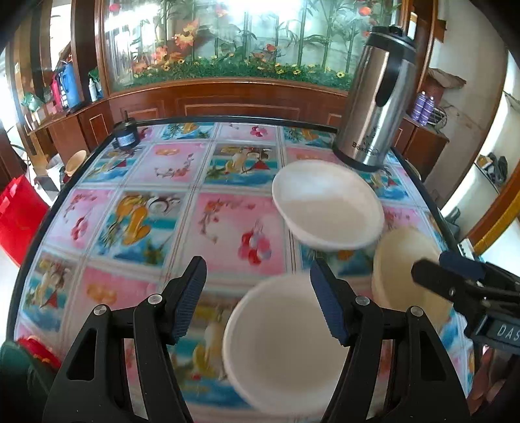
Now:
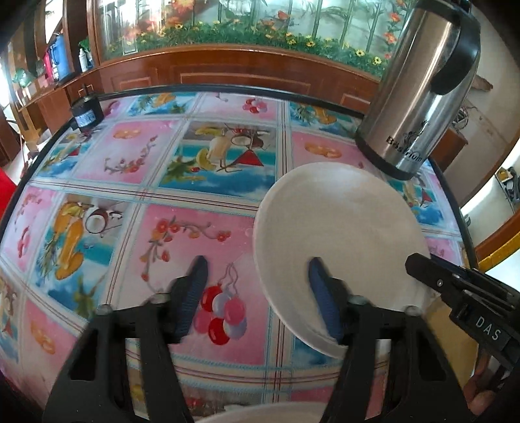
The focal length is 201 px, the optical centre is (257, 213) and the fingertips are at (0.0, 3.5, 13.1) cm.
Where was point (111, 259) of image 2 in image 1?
[176, 226]
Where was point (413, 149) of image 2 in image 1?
[373, 148]
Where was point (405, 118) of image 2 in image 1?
[364, 127]
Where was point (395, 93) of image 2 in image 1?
[356, 109]
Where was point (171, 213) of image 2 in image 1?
[216, 197]
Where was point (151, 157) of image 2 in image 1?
[193, 166]
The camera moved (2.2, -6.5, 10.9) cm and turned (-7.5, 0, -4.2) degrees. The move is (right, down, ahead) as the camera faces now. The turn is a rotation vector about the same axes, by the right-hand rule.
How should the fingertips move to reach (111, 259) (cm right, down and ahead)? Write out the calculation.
Same point in image 1: (176, 226)
Lens distortion: too large to triangulate
Depth by eye ~ 14.1 cm
Right of the camera ~ -13.0 cm
Down from the camera ~ 4.1 cm
From the fingertips = (right, down, depth) - fingertips = (-13.0, 4.1, 14.1) - (0.0, 3.5, 13.1) = (-13.0, 0.6, 1.0) cm
If I closed now, would that point be between the fingertips? no
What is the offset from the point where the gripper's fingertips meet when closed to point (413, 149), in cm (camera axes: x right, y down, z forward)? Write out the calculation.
Same point in image 1: (373, 148)
Lens distortion: too large to triangulate
Depth by eye ~ 20.4 cm
Right of the camera ~ 21.5 cm
Down from the camera ~ -8.7 cm
From the fingertips = (right, down, depth) - fingertips = (21.5, -8.7, 20.4) - (0.0, 3.5, 13.1) = (21.5, -12.2, 7.3) cm
If I closed now, would that point be between the fingertips? no
